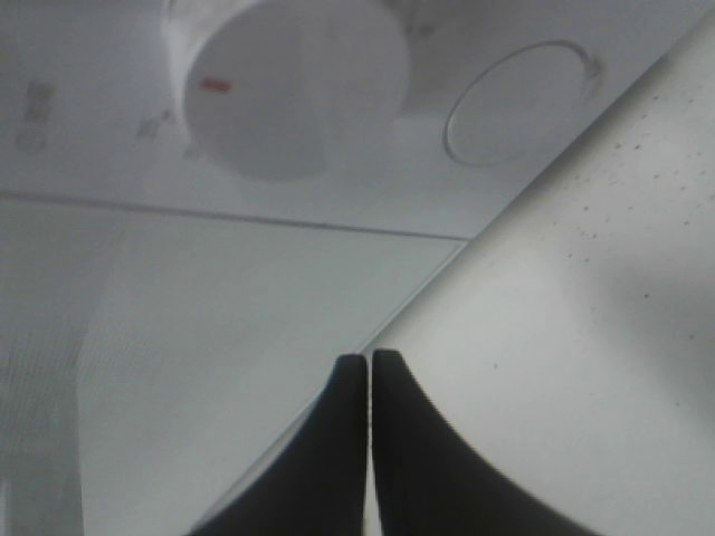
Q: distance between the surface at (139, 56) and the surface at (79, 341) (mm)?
94 mm.
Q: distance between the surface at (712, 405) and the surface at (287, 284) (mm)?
105 mm.
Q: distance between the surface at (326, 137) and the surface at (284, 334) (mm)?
102 mm.
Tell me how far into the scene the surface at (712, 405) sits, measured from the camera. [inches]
5.0 in.
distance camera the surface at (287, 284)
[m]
0.154 m.
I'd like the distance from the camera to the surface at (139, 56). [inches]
3.3 in.
